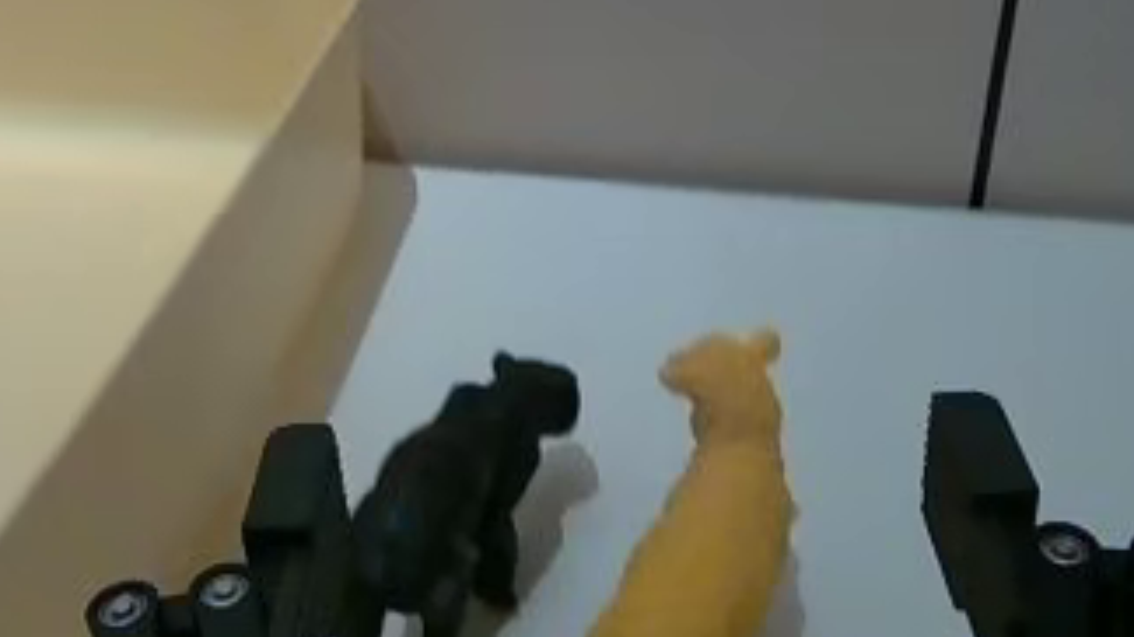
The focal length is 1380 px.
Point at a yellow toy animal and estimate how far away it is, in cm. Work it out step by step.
Position in the image: (694, 593)
Endpoints: (655, 522), (787, 559)
Span in the image = sqrt((787 - 655)**2 + (559 - 522)**2) = 137 px
Actual span ~ 2.7 cm
Distance from the camera = focal length * actual span / span in the image = 1380 * 2.7 / 137 = 27.2 cm
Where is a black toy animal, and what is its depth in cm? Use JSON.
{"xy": [432, 533], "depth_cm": 28.4}
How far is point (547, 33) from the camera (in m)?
0.447
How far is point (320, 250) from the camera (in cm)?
38.9
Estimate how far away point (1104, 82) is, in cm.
43.4
